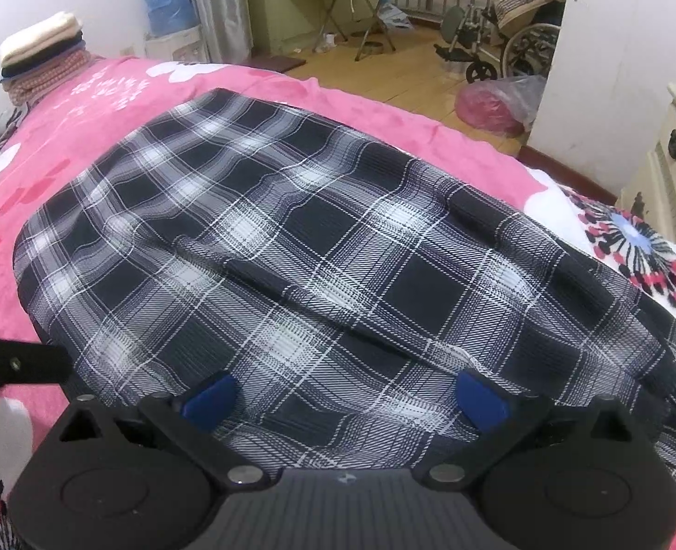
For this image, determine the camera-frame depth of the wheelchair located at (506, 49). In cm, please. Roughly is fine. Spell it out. one hundred eleven centimetres
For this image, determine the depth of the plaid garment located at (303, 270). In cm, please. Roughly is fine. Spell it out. sixteen centimetres
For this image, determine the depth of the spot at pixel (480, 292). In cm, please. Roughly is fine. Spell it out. fourteen centimetres
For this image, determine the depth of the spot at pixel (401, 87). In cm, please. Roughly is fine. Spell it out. one hundred forty-four centimetres
